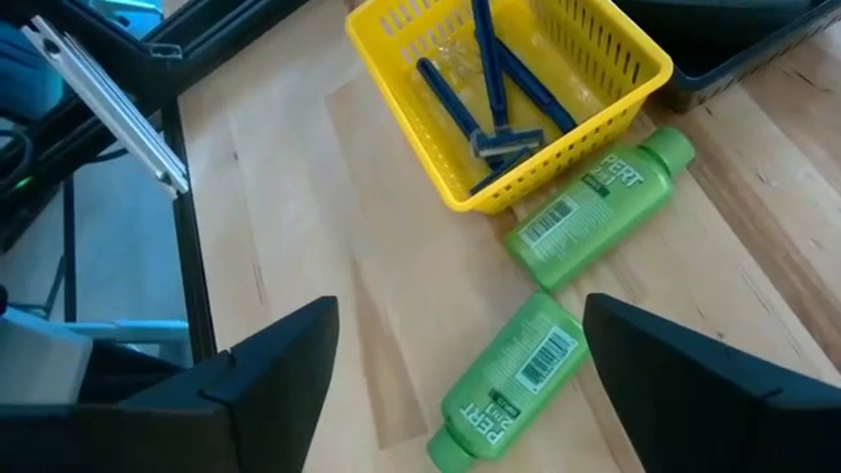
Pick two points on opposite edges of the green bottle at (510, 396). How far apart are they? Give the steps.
Physical size ≈ 3.7 cm
Endpoints: (473, 364), (535, 417)
Apparent size = √((535 - 473)² + (417 - 364)²) = 82 px
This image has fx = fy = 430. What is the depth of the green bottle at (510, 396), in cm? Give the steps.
Depth = focal length · physical size / apparent size = 430 · 3.7 / 82 = 19.4 cm
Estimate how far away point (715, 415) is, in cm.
6.5
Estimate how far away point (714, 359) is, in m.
0.070
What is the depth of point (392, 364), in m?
0.247
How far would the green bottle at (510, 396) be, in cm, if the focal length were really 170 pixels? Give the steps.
Depth = focal length · physical size / apparent size = 170 · 3.7 / 82 = 7.7 cm
